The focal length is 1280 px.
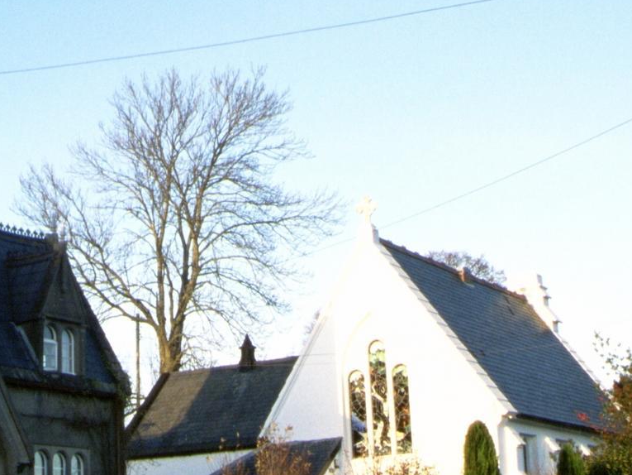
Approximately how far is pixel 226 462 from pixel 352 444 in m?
4.73

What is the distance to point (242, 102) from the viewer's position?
143 ft

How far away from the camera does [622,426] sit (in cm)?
2689

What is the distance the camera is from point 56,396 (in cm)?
2967

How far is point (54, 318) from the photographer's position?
1202 inches

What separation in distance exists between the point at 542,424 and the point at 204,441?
11118mm

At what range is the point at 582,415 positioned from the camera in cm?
3086

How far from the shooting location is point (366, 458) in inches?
1388

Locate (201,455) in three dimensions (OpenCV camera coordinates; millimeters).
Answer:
(-3602, 6906, 40202)

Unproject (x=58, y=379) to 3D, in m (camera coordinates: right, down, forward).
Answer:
(-6.09, 3.36, 29.72)

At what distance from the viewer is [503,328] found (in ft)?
129

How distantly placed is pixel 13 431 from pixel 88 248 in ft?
54.1

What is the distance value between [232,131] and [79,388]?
49.9 feet

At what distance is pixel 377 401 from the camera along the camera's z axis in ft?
117

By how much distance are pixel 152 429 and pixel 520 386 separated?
12866 millimetres

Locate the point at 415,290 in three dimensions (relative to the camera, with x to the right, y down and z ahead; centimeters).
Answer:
(263, 145, 3517)

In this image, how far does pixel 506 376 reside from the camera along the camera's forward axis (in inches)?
1395
